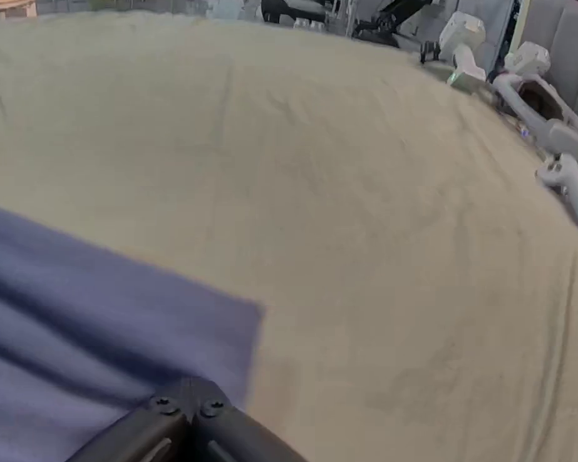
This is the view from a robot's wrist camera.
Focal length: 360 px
farther item, the spot at (22,426) vs the spot at (419,442)	the spot at (419,442)
estimated depth of the spot at (334,80)	20.7 inches
the spot at (205,1)/the spot at (54,405) farther from lens	the spot at (205,1)
shallower of the spot at (441,22) and the spot at (213,96)	the spot at (213,96)
